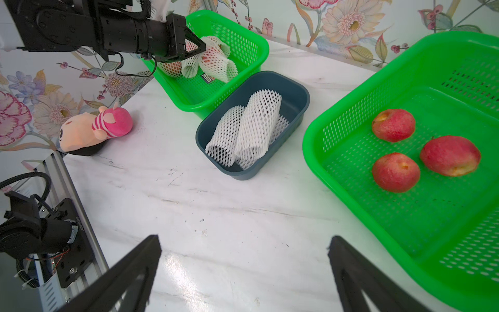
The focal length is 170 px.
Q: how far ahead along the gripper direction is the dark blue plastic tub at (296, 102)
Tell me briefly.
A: About 359 mm, forward only.
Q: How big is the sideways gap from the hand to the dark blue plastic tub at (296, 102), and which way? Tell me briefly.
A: Probably 121 mm to the right.
